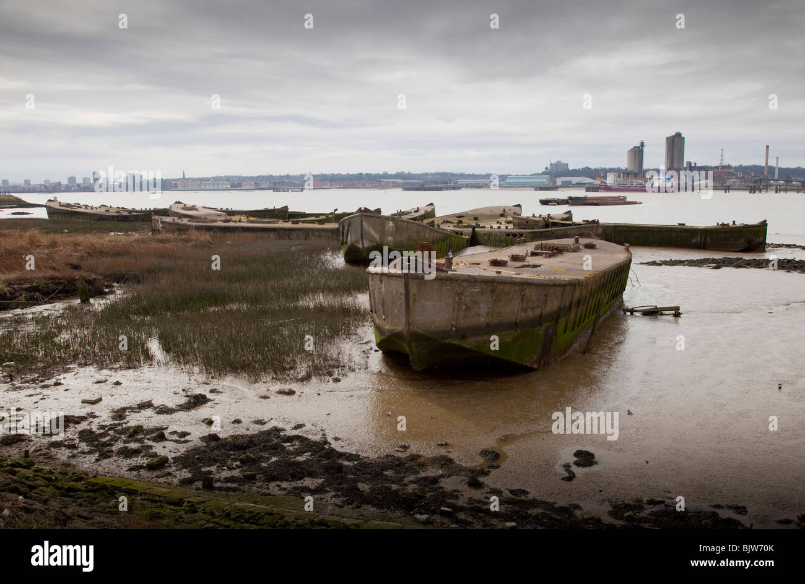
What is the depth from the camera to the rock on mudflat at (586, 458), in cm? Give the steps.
Edges: (573, 462), (597, 462)
Real span parallel to the image plane ≈ 32.8 cm
Span in the image = 597 − 573 = 24 px
Focal length ≈ 610 px
Depth = focal length × real span ÷ span in the image = 610 × 32.8 ÷ 24 = 833.7 cm
